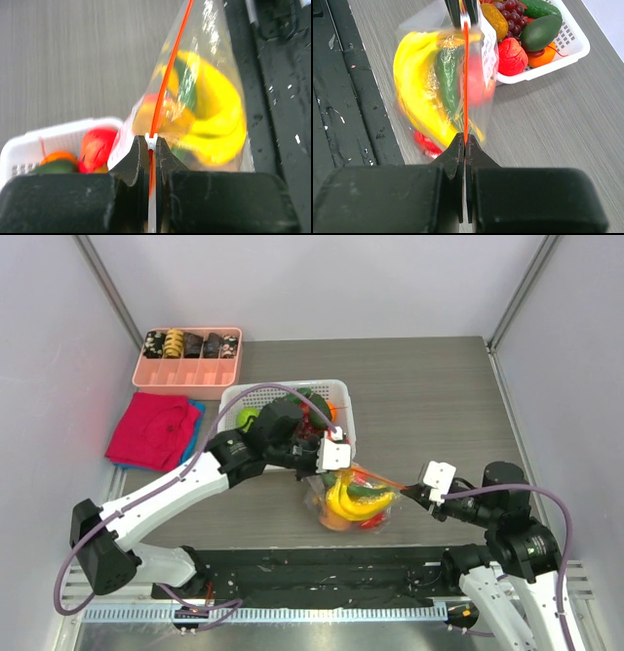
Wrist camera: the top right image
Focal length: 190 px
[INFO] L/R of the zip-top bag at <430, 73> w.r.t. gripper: left
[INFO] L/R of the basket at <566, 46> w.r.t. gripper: right
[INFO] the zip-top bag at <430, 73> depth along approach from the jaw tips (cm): 8.3
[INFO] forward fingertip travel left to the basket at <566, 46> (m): 0.331
